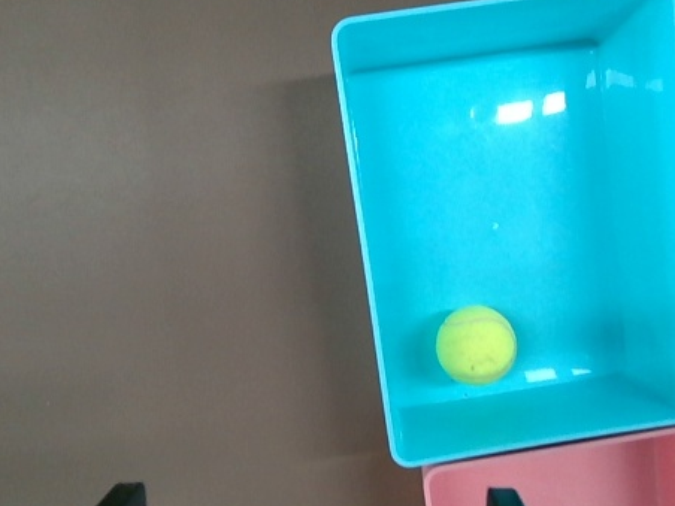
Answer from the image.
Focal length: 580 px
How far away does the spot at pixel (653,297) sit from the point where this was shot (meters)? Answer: About 0.46 metres
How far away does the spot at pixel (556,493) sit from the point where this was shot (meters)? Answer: About 0.51 metres
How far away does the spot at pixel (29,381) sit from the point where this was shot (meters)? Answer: About 0.51 metres
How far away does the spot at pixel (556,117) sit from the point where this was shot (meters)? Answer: About 0.50 metres
